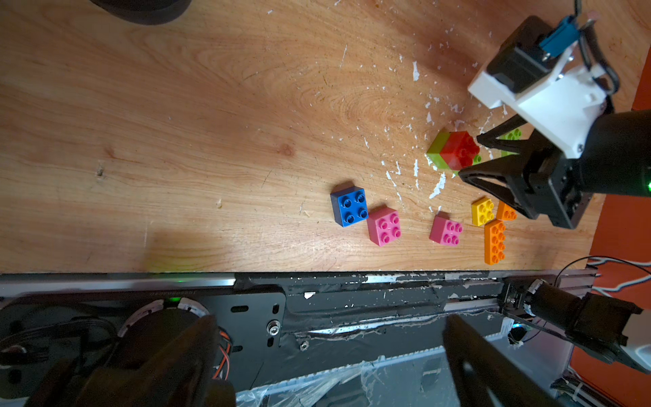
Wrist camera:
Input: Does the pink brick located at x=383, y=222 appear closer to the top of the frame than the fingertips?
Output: yep
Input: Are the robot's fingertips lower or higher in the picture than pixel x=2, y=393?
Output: higher
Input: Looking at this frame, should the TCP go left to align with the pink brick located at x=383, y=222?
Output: nope
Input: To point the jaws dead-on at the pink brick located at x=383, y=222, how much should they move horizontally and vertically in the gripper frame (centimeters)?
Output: right 6, down 5
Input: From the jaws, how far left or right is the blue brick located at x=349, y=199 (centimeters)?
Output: right 2
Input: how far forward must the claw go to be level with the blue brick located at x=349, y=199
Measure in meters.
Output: 0.14
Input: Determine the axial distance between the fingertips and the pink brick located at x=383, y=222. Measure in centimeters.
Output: 15
